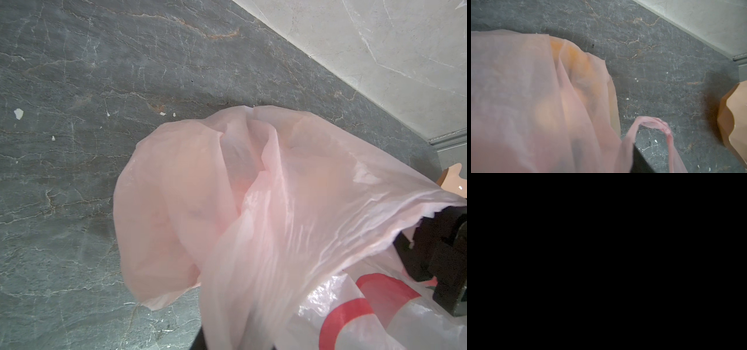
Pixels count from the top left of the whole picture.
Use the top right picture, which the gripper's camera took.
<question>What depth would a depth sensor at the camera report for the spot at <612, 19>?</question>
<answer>9.8 inches.</answer>
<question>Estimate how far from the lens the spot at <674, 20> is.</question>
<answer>12.7 inches.</answer>
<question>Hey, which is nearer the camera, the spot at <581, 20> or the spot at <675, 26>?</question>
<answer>The spot at <581, 20>.</answer>
